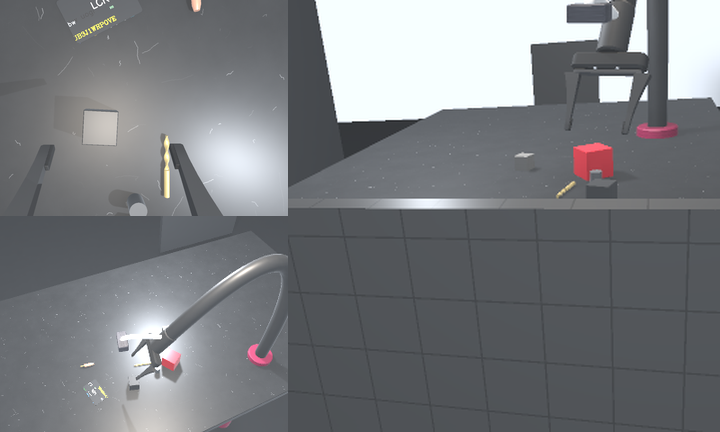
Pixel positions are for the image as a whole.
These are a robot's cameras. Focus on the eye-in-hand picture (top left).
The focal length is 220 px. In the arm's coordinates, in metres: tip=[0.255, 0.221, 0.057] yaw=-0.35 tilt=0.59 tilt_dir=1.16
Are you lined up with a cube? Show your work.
Cube: at (100, 127)
Where the gripper would land: (109, 130)
Offset right in the picture: about -0.009 m
Offset up in the picture: about 0.003 m
Picture right, in the arm's axes = (cos(yaw), sin(yaw)) = (cos(-0.35), sin(-0.35)) = (0.939, -0.343)
Picture up, in the arm's axes = (-sin(yaw), cos(yaw)) = (0.343, 0.939)
Move = offset right * picture right + offset up * picture up = -0.009 * (0.939, -0.343) + 0.003 * (0.343, 0.939) = (-0.007, 0.006) m
Target = tip + move = (0.255, 0.221) + (-0.007, 0.006) = (0.248, 0.227) m
Distance to move = sqrt((-0.007)^2 + 0.006^2) = 0.009 m
Lined up (within 0.02 m)? 0.009 < 0.02, so yes
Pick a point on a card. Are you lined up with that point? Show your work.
Card: at (96, 15)
Where the gripper would land: (109, 130)
Offset right in the picture: about -0.014 m
Offset up in the picture: about 0.129 m
Picture right, in the arm's axes = (cos(yaw), sin(yaw)) = (cos(-0.35), sin(-0.35)) = (0.939, -0.343)
Picture up, in the arm's axes = (-sin(yaw), cos(yaw)) = (0.343, 0.939)
Move = offset right * picture right + offset up * picture up = -0.014 * (0.939, -0.343) + 0.129 * (0.343, 0.939) = (0.031, 0.126) m
Target = tip + move = (0.255, 0.221) + (0.031, 0.126) = (0.286, 0.347) m
Distance to move = sqrt(0.031^2 + 0.126^2) = 0.130 m
Lined up (within 0.02 m)? 0.130 >= 0.02, so no
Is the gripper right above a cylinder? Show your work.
Cylinder: at (136, 205)
Where the gripper would land: (109, 130)
Offset right in the picture: about 0.031 m
Offset up in the picture: about -0.085 m
Picture right, in the arm's axes = (cos(yaw), sin(yaw)) = (cos(-0.35), sin(-0.35)) = (0.939, -0.343)
Picture up, in the arm's axes = (-sin(yaw), cos(yaw)) = (0.343, 0.939)
Move = offset right * picture right + offset up * picture up = 0.031 * (0.939, -0.343) + (-0.085) * (0.343, 0.939) = (0.000, -0.090) m
Target = tip + move = (0.255, 0.221) + (0.000, -0.090) = (0.255, 0.131) m
Distance to move = sqrt(0.000^2 + (-0.090)^2) = 0.090 m
Lined up (within 0.02 m)? 0.090 >= 0.02, so no
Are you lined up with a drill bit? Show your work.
Drill bit: at (166, 169)
Where the gripper would land: (109, 130)
Offset right in the picture: about 0.070 m
Offset up in the picture: about -0.051 m
Picture right, in the arm's axes = (cos(yaw), sin(yaw)) = (cos(-0.35), sin(-0.35)) = (0.939, -0.343)
Picture up, in the arm's axes = (-sin(yaw), cos(yaw)) = (0.343, 0.939)
Move = offset right * picture right + offset up * picture up = 0.070 * (0.939, -0.343) + (-0.051) * (0.343, 0.939) = (0.048, -0.072) m
Target = tip + move = (0.255, 0.221) + (0.048, -0.072) = (0.303, 0.149) m
Distance to move = sqrt(0.048^2 + (-0.072)^2) = 0.087 m
Lined up (within 0.02 m)? 0.087 >= 0.02, so no
